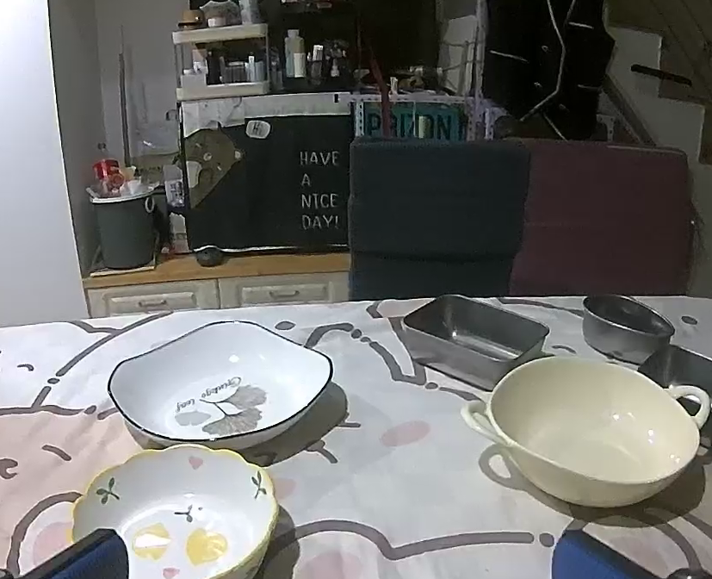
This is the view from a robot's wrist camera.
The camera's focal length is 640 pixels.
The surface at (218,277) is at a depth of 2304 mm.
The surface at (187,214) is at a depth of 2330 mm.
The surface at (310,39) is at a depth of 2201 mm.
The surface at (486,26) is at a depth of 2006 mm.
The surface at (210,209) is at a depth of 2320 mm.
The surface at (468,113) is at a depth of 2178 mm.
